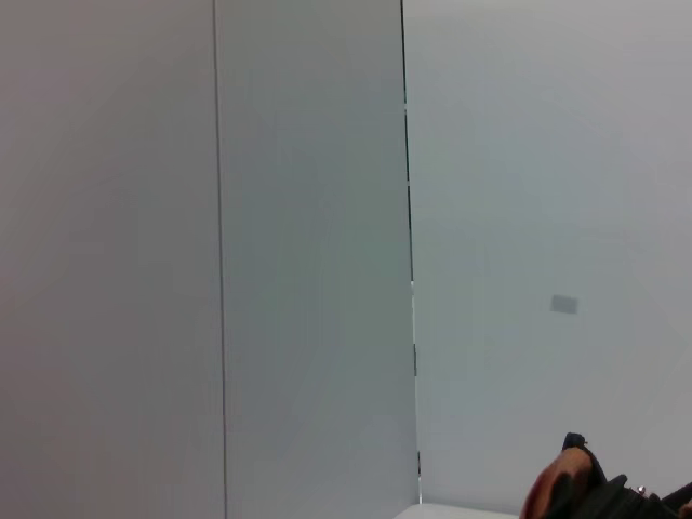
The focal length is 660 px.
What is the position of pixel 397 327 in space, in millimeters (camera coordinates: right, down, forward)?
(80, 89, 902)

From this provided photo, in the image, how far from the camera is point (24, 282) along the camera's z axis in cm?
44.8

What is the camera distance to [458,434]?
0.912 m

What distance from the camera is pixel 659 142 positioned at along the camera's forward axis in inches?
31.31

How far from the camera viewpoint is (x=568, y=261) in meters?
0.843

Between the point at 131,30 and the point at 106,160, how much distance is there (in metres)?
0.113

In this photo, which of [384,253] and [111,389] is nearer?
[111,389]

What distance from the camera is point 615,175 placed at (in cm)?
81.7

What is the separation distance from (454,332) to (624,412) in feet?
0.758

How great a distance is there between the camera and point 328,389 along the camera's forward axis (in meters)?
0.756

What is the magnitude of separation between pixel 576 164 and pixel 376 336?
1.099ft

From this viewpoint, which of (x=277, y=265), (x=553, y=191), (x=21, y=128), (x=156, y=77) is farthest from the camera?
(x=553, y=191)

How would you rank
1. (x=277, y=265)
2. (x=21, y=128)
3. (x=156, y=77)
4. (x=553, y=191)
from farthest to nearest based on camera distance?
(x=553, y=191), (x=277, y=265), (x=156, y=77), (x=21, y=128)

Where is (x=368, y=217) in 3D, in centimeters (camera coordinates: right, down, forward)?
(3.8, -5.8, 84.8)

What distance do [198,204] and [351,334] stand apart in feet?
0.959

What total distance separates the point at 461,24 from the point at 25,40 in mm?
623

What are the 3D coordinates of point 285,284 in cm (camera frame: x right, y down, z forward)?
(-5.6, 2.4, 69.5)

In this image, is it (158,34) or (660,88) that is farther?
(660,88)

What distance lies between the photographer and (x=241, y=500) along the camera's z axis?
2.050 feet

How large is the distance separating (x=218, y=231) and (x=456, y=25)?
0.509 metres

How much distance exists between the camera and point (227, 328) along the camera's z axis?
0.616 metres

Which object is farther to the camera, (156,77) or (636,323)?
(636,323)

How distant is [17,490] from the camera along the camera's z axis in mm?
435
